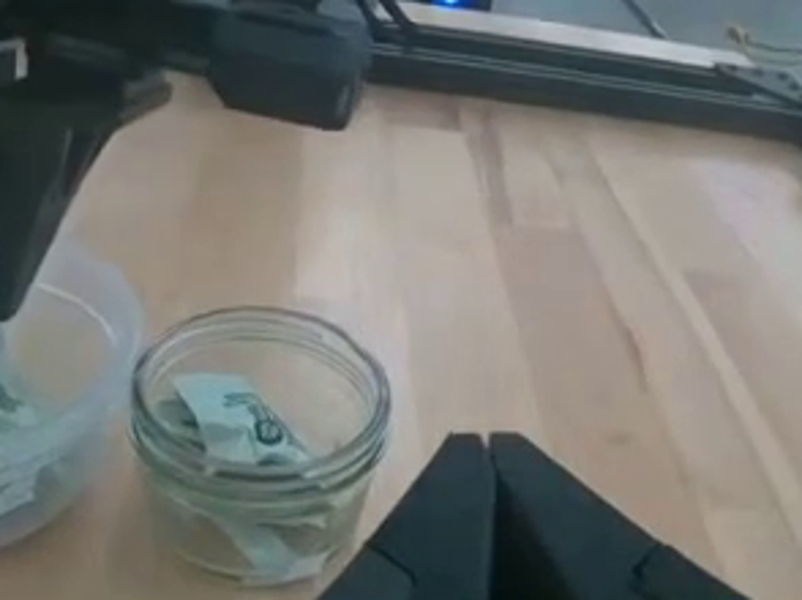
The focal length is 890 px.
the jar at 255,519_width ... 6 cm
the jar at 255,519 distance to camera ... 23 cm
